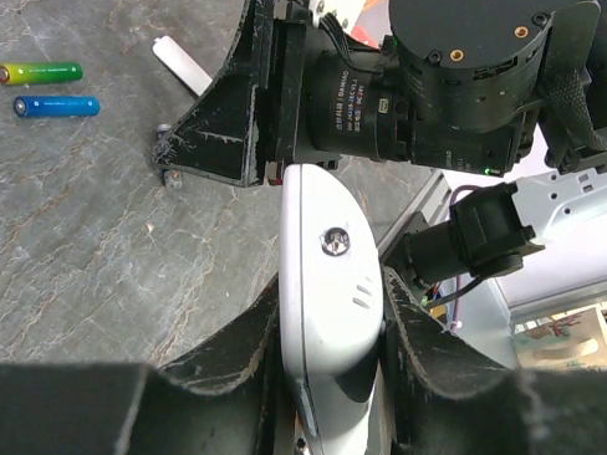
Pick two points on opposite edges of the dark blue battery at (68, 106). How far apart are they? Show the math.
True size: about 4.2 cm
Edge pixels: (14, 106), (98, 106)
Apparent size = 98 - 14 = 84 px
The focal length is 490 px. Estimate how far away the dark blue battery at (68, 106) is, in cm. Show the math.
Distance from the camera = focal length * true size / apparent size = 490 * 4.2 / 84 = 24.5 cm
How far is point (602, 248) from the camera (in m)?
0.78
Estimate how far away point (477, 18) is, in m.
0.16
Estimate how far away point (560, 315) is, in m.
0.82
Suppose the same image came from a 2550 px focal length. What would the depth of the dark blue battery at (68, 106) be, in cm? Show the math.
Distance from the camera = focal length * true size / apparent size = 2550 * 4.2 / 84 = 127.5 cm
